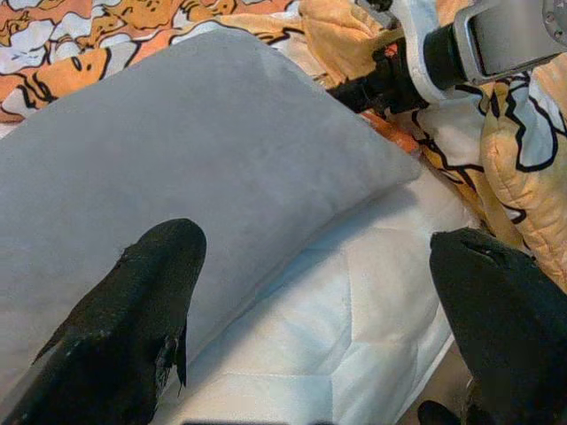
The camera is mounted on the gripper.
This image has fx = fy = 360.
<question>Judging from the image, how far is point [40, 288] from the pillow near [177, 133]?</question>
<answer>11.7 cm</answer>
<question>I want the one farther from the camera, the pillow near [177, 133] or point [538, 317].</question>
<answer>The pillow near [177, 133]</answer>
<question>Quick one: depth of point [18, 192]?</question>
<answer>20.5 cm</answer>
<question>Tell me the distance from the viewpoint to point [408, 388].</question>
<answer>34.0 cm</answer>
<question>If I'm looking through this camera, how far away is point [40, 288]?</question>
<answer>18.4 cm</answer>
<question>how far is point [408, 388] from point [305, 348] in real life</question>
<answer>12.5 cm</answer>
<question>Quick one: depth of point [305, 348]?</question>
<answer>29.1 cm</answer>
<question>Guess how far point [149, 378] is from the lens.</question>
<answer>7.0 cm</answer>
